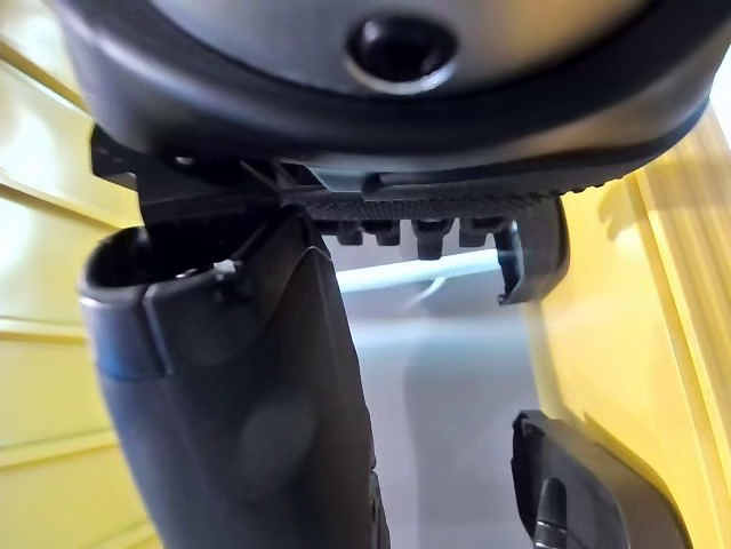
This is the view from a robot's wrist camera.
From where the picture was taken, the surface at x=281, y=486 is about 6.1 cm away.
Going straight from the surface at x=281, y=486 to the surface at x=322, y=315 covers 3.1 cm.
The surface at x=423, y=207 is at a depth of 8.2 cm.
Between the surface at x=368, y=530 and the surface at x=118, y=260, the more distant from the lens is the surface at x=368, y=530.
From where the picture was taken, the surface at x=342, y=426 is about 7.3 cm away.
From where the picture was taken, the surface at x=320, y=373 is about 6.7 cm away.
From the surface at x=423, y=207 to the surface at x=320, y=373 it is 4.4 cm.
